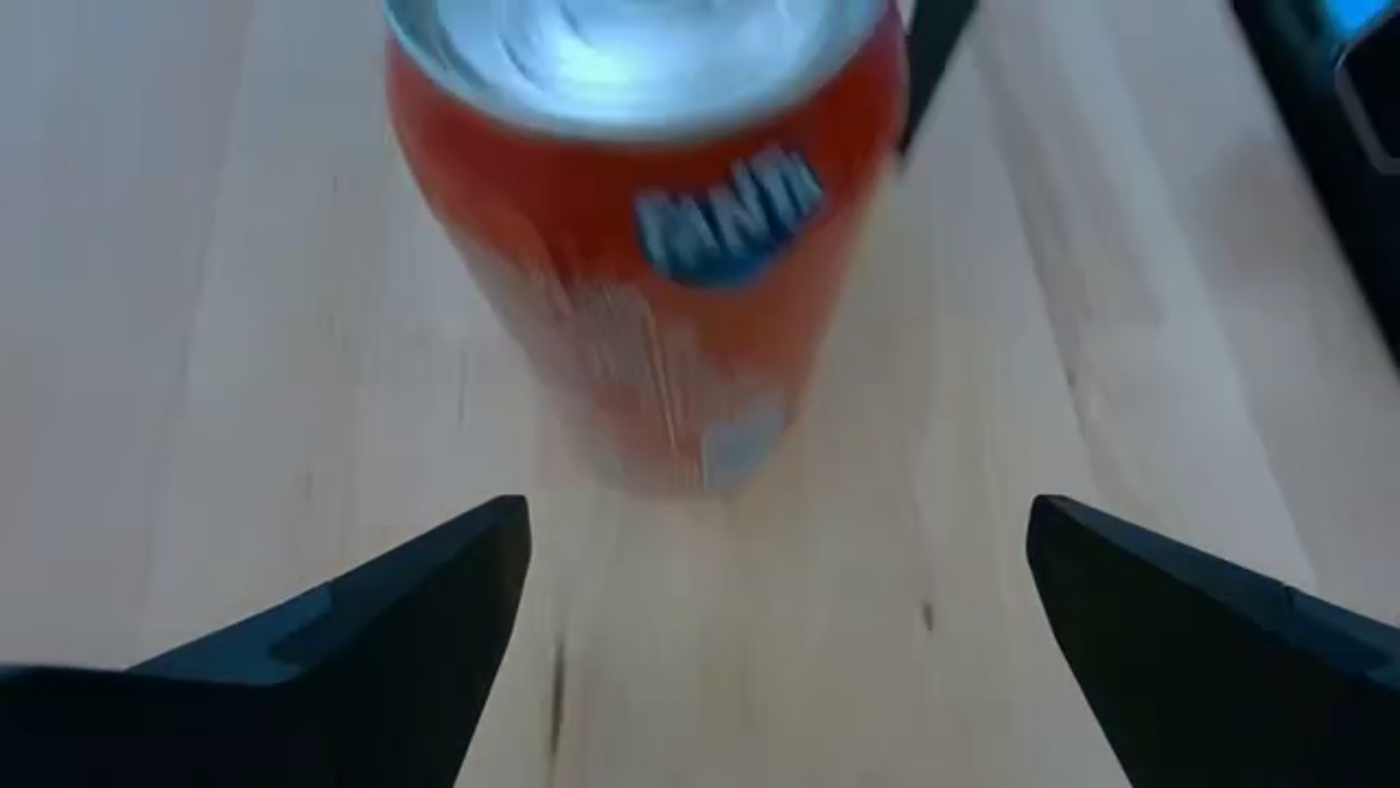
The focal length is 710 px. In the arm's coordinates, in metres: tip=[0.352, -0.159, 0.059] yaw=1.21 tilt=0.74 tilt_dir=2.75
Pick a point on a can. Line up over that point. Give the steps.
Can: at (655, 219)
Spot straight below the gripper: (741, 588)
Error right in the picture ≈ -0.017 m
Error up in the picture ≈ 0.022 m
Picture right, in the arm's axes = (cos(yaw), sin(yaw)) = (cos(1.21), sin(1.21)) = (0.353, 0.936)
Picture up, in the arm's axes = (-sin(yaw), cos(yaw)) = (-0.936, 0.353)
Move = error right × picture right + error up × picture up = -0.017 × (0.353, 0.936) + 0.022 × (-0.936, 0.353) = (-0.027, -0.008) m
Target = tip + move = (0.352, -0.159) + (-0.027, -0.008) = (0.325, -0.167) m
Length of the move = √((-0.027)² + (-0.008)²) = 0.028 m
Already lined up (within 0.02 m)? 0.028 ≥ 0.02, so no
